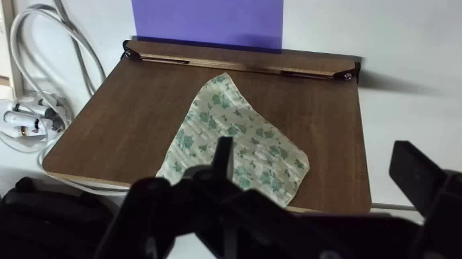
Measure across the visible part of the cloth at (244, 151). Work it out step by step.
Actual size: about 16.0 cm
Opposite edges: (183, 120), (301, 180)
Size in the image = sqrt((301 - 183)^2 + (180 - 120)^2) = 132 px
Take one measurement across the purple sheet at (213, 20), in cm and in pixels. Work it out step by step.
Actual size: about 25.8 cm
Opposite edges: (134, 18), (282, 23)
Size in the image = sqrt((282 - 134)^2 + (23 - 18)^2) = 148 px
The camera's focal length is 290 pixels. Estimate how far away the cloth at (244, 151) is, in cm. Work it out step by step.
Depth = focal length * actual size / size in the image = 290 * 16.0 / 132 = 35.2 cm
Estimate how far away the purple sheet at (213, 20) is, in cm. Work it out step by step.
Depth = focal length * actual size / size in the image = 290 * 25.8 / 148 = 50.6 cm
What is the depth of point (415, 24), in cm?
46.5
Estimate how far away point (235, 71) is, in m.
0.48
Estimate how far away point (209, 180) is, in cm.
11.3
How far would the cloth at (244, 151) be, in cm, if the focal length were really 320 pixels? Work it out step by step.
Depth = focal length * actual size / size in the image = 320 * 16.0 / 132 = 38.8 cm
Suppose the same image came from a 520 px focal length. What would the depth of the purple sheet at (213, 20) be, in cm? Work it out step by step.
Depth = focal length * actual size / size in the image = 520 * 25.8 / 148 = 90.6 cm
